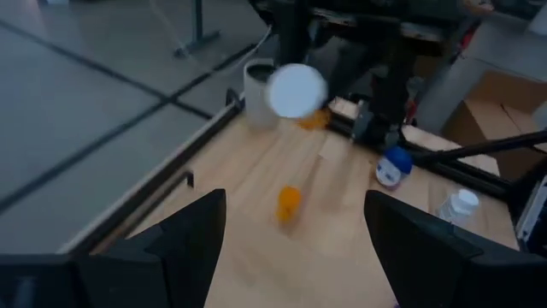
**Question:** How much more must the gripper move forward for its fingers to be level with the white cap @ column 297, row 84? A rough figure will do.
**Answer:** 5 in

